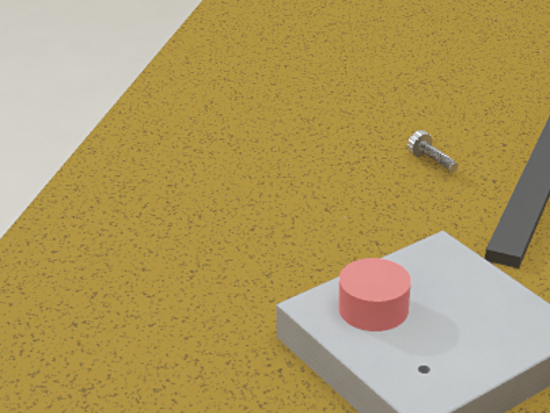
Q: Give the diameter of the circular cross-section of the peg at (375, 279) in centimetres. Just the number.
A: 2.5
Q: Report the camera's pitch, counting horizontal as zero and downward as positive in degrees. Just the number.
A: 33
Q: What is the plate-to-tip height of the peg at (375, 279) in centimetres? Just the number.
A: 1.3
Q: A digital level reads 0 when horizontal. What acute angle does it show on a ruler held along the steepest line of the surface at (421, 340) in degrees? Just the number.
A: 0
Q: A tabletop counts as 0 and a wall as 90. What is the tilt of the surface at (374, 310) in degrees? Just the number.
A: 90
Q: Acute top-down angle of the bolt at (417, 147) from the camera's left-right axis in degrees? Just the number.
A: 59
